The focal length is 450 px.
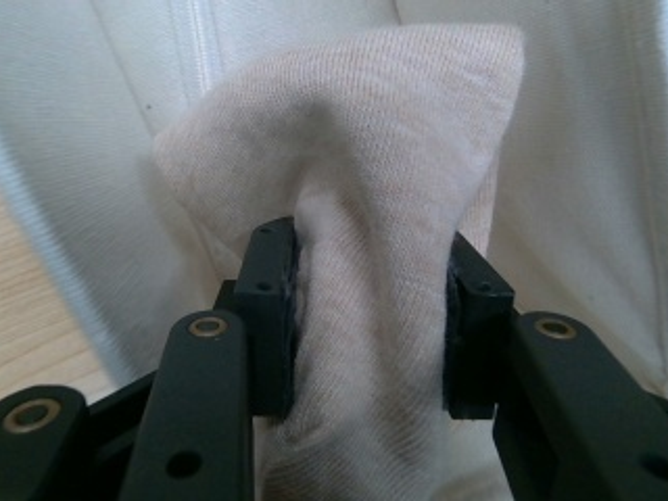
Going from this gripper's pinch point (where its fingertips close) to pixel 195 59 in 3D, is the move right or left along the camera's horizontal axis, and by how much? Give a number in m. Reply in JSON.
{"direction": "left", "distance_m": 0.048}

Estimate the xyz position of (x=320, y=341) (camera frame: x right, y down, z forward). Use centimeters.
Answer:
(-0.3, 1.7, 8.4)

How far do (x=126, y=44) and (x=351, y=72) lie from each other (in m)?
0.093

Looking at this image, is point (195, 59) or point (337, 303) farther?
point (195, 59)

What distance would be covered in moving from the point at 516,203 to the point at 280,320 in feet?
0.227

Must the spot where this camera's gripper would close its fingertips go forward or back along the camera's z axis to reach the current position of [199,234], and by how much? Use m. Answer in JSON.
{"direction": "forward", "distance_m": 0.042}

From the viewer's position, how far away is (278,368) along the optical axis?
80 millimetres

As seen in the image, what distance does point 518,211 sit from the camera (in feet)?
0.382

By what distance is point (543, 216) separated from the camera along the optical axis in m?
0.119

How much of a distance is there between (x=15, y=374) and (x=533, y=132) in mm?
186

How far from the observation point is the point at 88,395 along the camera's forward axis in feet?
0.550

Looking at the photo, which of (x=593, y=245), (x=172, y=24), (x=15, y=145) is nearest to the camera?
(x=15, y=145)

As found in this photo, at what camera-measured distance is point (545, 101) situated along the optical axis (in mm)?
99

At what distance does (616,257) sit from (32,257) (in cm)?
17.5

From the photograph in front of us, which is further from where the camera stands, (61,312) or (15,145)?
(61,312)

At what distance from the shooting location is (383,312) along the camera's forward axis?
3.31 inches

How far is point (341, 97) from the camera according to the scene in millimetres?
85

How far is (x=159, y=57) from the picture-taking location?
0.462ft

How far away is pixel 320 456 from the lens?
80 mm

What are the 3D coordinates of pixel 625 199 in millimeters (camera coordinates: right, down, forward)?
(59, -10, 95)

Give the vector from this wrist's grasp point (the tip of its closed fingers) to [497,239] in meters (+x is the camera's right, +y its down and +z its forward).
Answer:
(0.043, -0.005, 0.019)

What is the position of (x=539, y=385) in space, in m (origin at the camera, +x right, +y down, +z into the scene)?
(0.029, 0.019, 0.065)

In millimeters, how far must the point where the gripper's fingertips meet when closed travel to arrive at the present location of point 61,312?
115

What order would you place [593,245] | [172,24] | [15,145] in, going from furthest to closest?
[172,24] → [593,245] → [15,145]

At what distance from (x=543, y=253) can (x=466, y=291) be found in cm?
5.4

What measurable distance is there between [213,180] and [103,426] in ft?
0.201

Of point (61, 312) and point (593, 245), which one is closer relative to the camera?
point (593, 245)
